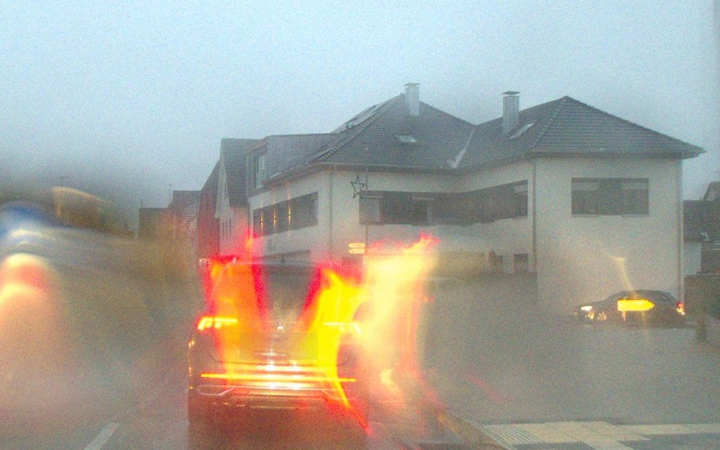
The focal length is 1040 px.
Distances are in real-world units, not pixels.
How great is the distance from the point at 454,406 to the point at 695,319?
13.3m

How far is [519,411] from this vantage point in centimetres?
1074

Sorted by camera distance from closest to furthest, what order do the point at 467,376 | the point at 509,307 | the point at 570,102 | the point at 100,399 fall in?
the point at 100,399 < the point at 467,376 < the point at 509,307 < the point at 570,102

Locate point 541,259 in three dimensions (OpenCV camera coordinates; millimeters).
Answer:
(8582, 1570, 49818)

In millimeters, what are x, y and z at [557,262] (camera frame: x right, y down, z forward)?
(9344, 1716, 49922)

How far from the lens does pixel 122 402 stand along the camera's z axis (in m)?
11.3

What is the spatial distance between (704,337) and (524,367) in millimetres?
8107

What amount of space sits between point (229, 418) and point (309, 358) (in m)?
0.91

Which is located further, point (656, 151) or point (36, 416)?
point (656, 151)

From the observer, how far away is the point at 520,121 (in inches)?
2196

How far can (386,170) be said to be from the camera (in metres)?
55.7

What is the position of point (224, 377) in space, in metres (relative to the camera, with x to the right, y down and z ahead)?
(-1.24, 1.33, 9.37)

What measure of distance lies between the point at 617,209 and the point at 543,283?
4.94m

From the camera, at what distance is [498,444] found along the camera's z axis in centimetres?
922

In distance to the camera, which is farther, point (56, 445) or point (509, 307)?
point (509, 307)

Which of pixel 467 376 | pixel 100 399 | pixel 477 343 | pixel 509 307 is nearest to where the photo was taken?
pixel 100 399

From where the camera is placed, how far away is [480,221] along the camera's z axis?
2175 inches

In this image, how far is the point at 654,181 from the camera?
50.9m

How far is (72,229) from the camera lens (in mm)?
10684

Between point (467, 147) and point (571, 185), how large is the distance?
1059 centimetres

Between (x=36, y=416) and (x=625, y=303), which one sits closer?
(x=36, y=416)

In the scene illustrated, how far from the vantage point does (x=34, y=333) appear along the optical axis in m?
10.5

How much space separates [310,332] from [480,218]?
152 feet
